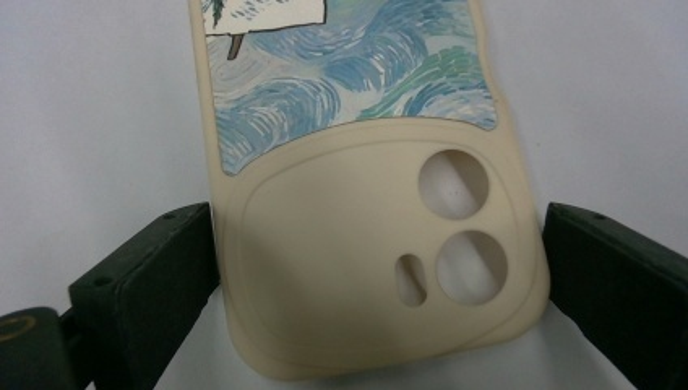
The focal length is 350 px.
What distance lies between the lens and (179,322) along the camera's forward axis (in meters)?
0.072

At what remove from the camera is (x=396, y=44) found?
98 millimetres

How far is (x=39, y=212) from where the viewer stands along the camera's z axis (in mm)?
105

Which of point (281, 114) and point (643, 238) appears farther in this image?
point (281, 114)

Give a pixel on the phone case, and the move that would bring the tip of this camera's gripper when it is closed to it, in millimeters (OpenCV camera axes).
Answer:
(365, 244), offset (-3, 6, -22)

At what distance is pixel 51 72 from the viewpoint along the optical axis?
0.365ft

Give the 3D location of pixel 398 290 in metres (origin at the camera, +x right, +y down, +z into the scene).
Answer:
(0.014, 0.025, 0.090)

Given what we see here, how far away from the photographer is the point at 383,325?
0.290 ft

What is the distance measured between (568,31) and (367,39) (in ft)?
0.213

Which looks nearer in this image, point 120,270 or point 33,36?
point 120,270

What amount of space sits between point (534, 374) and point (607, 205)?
5.2cm

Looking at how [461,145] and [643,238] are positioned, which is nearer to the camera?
[643,238]

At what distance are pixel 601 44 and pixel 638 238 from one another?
71mm

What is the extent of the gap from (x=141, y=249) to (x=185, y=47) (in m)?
0.073

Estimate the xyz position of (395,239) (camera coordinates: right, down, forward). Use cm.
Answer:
(1.3, 1.2, 9.0)

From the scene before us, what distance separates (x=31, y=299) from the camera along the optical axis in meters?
0.101

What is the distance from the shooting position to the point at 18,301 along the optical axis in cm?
10.1

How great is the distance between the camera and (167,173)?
0.106m
